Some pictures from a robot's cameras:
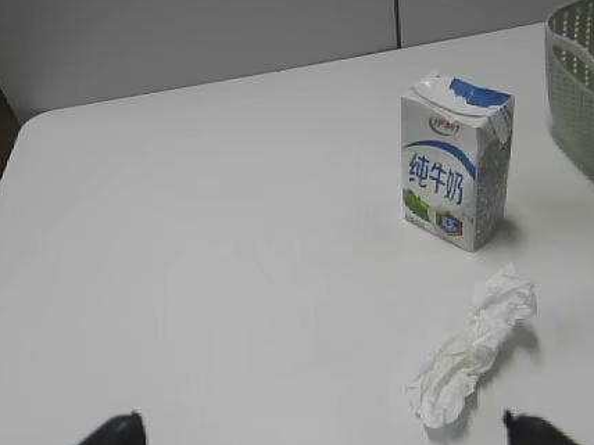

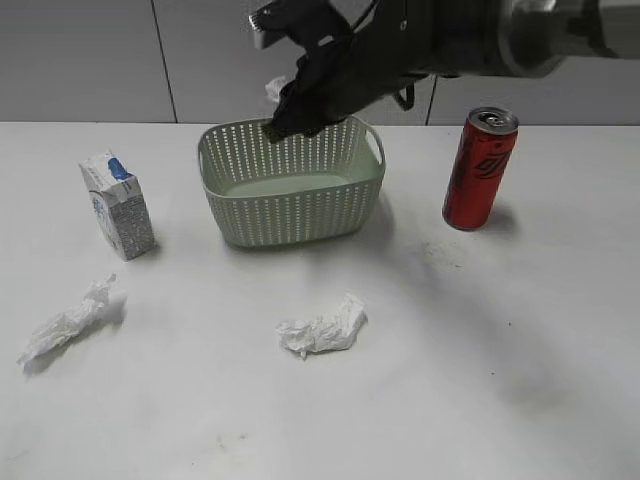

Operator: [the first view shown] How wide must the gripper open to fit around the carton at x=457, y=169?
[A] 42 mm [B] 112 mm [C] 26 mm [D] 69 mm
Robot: D
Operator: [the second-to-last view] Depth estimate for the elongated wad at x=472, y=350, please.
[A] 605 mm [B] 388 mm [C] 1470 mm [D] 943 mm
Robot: B
